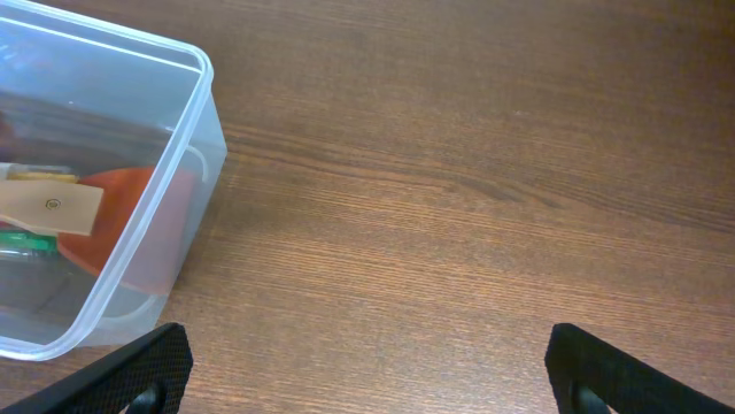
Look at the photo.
can u tell if the wooden handle is left or right of gripper Answer: left
